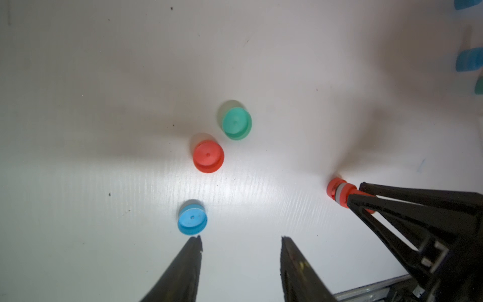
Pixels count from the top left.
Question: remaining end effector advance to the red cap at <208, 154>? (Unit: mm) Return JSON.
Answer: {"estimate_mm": 66}

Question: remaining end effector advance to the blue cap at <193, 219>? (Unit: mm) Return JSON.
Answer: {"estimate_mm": 51}

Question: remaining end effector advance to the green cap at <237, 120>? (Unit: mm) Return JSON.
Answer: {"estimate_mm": 81}

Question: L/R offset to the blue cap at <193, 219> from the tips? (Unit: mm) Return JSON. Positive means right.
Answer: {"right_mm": -44}

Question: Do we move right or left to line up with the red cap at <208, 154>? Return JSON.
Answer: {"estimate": "left"}

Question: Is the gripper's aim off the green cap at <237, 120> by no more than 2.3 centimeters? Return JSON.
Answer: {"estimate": false}

